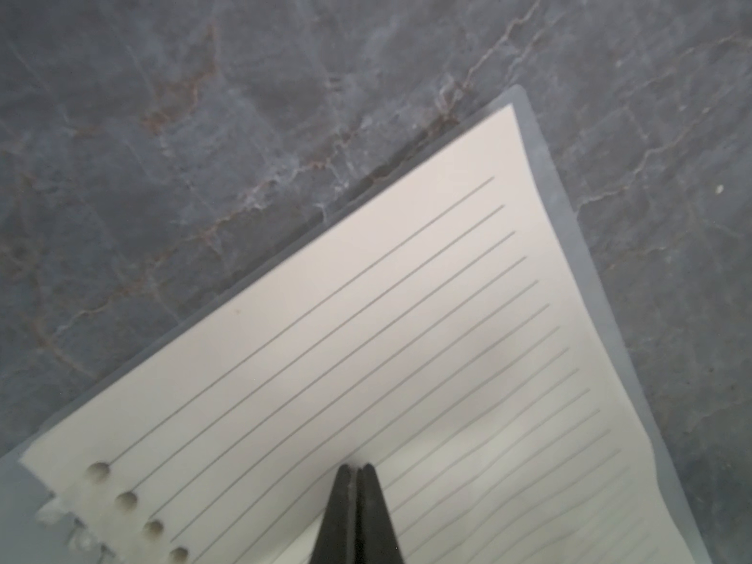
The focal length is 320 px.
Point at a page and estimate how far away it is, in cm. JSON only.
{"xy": [413, 352], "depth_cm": 9.6}
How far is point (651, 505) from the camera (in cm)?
12.8
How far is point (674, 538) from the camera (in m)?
0.134
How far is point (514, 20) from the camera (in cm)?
8.8
